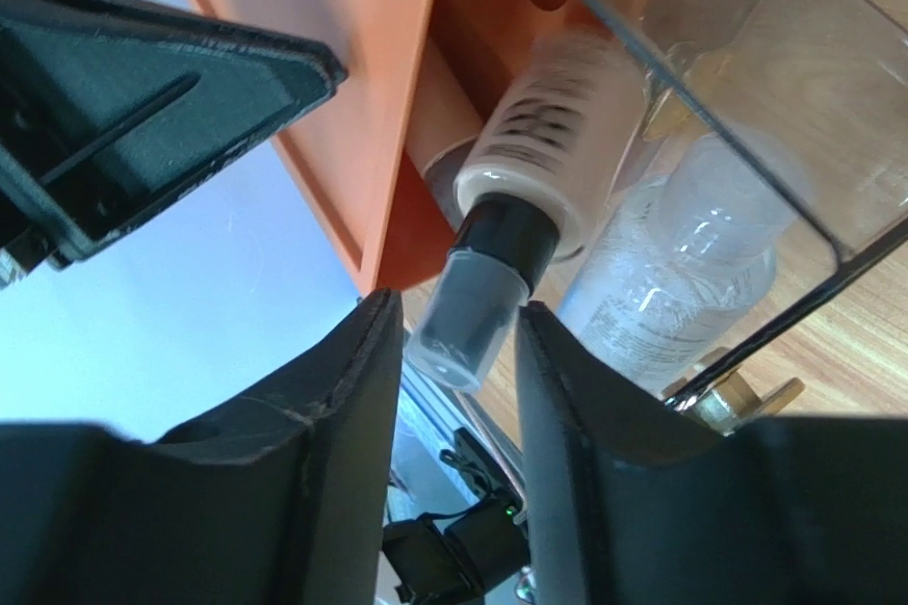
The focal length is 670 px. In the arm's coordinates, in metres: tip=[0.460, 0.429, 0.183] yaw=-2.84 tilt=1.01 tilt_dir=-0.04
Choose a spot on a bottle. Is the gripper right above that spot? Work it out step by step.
Bottle: pixel (546, 155)
Going straight down, the gripper lands at: (453, 306)
Gap right in the picture ≈ -0.012 m, ignoring height (the point only appears right of the landing spot because of the viewpoint)
Gap up in the picture ≈ 0.023 m
Picture right, in the arm's axes = (cos(yaw), sin(yaw)) = (cos(-2.84), sin(-2.84)) = (-0.955, -0.297)
Picture up, in the arm's axes = (-sin(yaw), cos(yaw)) = (0.297, -0.955)
Move = gap right × picture right + gap up × picture up = -0.012 × (-0.955, -0.297) + 0.023 × (0.297, -0.955) = (0.018, -0.018) m
Goal = tip + move = (0.460, 0.429) + (0.018, -0.018) = (0.478, 0.411) m
Distance to move = √(0.018² + (-0.018)²) = 0.025 m
Lined up (within 0.02 m)? 0.025 ≥ 0.02, so no
